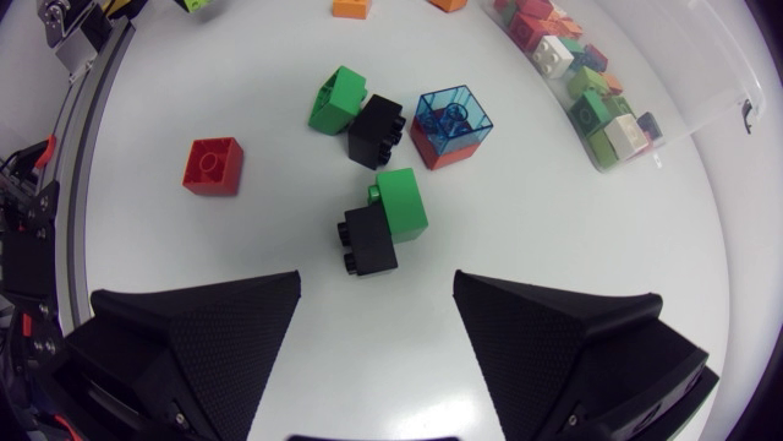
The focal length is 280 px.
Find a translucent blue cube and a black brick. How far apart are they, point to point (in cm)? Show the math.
Translucent blue cube: at (453, 123), depth ≈ 14.4 cm
Black brick: at (374, 129), depth ≈ 14.7 cm
Gap across the image ≈ 4.3 cm
Depth gap = 14.7 − 14.4 = 0.3 cm
Straight-line distance = √(gap across the image² + depth gap²) = √(4.3² + 0.3²) = 4.3 cm
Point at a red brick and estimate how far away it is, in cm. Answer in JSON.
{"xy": [211, 165], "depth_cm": 15.2}
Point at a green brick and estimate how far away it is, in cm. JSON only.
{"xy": [339, 99], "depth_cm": 15.0}
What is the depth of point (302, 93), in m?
0.19
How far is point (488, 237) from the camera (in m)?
0.17
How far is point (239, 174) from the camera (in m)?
0.16
